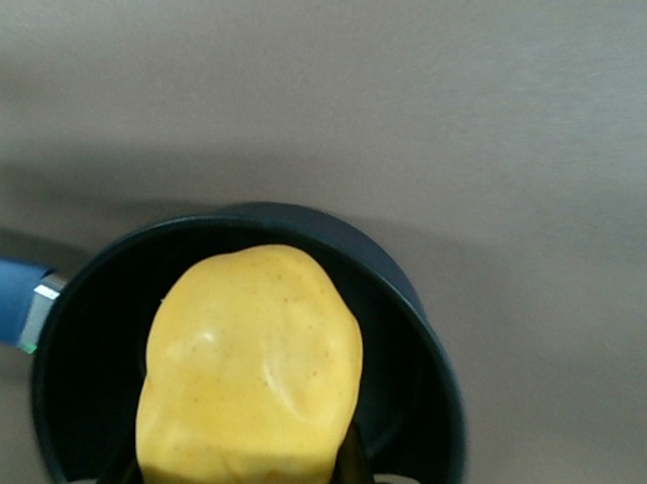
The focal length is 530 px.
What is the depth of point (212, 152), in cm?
26.3
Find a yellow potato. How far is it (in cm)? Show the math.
Pixel: (248, 405)
Edges: (146, 374), (342, 439)
Apparent span = sqrt((342 - 146)^2 + (439 - 374)^2) = 206 px
Actual span ≈ 5.0 cm
Distance = focal length * actual span / apparent span = 530 * 5.0 / 206 = 12.9 cm
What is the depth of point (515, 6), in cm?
22.6
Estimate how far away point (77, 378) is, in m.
0.234
